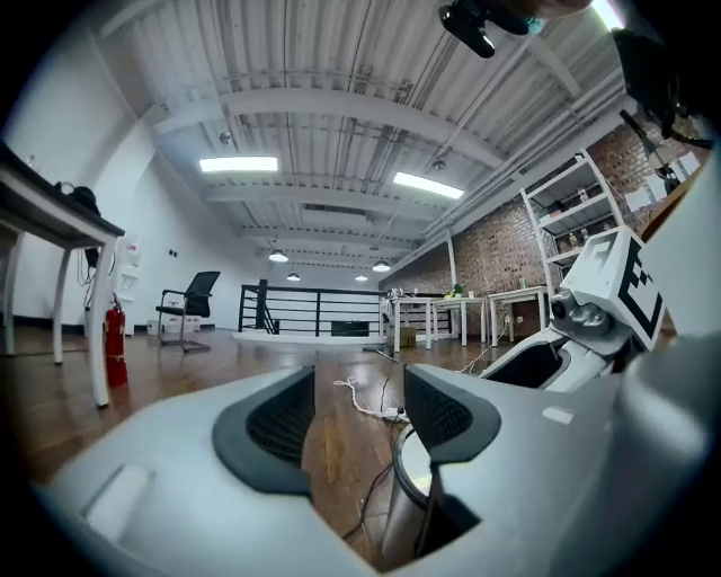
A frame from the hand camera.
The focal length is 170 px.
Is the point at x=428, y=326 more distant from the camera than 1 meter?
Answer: yep
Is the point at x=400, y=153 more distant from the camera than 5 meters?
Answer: nope
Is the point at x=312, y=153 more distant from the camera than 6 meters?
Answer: nope
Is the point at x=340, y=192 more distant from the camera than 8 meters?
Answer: nope
